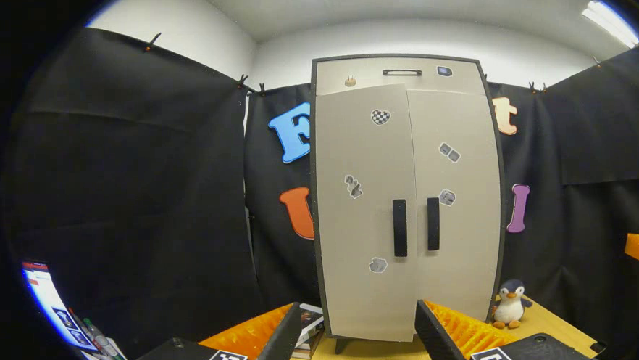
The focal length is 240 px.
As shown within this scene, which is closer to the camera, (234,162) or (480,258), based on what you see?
(480,258)

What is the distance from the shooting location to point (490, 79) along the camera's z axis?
3.579ft

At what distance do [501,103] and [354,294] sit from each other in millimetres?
1293

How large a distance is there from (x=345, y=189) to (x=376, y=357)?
2.017 feet

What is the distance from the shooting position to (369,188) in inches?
19.31

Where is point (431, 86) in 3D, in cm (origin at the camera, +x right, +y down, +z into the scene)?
(30.0, -31.3, 55.3)

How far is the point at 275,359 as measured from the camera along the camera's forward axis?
0.268 ft

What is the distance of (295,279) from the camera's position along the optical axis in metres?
1.09

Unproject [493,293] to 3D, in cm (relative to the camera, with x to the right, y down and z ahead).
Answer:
(46.2, 34.4, 42.1)

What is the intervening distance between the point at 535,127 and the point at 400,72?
100.5cm

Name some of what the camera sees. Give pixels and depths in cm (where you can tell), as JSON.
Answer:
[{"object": "penguin plush", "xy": [511, 303], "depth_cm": 47.1}, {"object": "lit screen", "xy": [51, 301]}, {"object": "tall pale cabinet", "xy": [401, 76], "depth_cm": 57.3}]

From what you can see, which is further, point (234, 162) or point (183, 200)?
point (234, 162)

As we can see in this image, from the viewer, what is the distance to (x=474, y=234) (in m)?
0.45

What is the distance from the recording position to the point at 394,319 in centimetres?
44.8

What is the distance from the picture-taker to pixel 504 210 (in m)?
0.43

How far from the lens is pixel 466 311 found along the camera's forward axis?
43.5 centimetres

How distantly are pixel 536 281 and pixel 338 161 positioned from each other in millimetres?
1371

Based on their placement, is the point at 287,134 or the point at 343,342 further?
the point at 287,134
